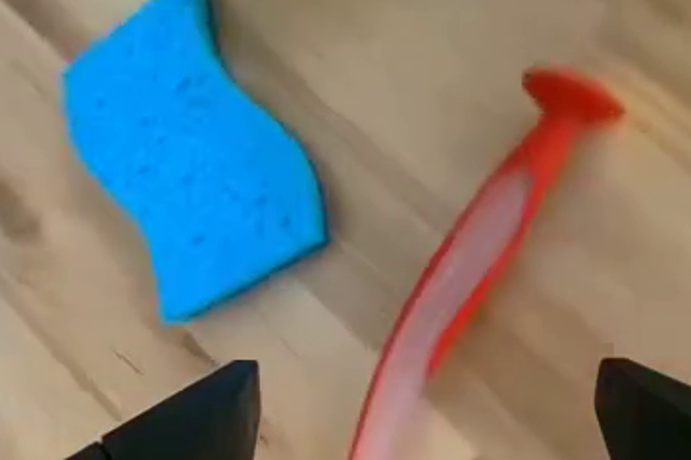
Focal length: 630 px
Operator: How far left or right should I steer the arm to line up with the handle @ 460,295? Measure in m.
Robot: Right 0.012 m
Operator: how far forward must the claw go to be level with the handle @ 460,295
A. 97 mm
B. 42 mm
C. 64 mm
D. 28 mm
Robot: C.
